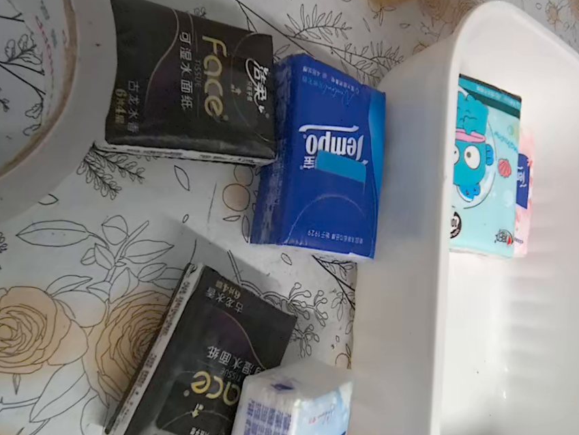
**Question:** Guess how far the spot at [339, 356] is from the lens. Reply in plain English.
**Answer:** 0.228 meters, roughly.

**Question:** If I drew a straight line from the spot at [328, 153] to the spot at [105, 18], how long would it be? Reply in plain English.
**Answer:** 0.093 meters

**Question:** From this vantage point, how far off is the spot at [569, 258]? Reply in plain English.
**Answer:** Approximately 0.276 meters.

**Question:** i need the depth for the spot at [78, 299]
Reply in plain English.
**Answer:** The spot at [78, 299] sits about 0.165 meters away.

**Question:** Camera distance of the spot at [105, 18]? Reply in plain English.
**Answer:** It's roughly 0.129 meters from the lens.

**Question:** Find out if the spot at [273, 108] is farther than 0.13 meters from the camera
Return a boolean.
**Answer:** true

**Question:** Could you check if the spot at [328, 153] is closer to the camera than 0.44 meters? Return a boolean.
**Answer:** true

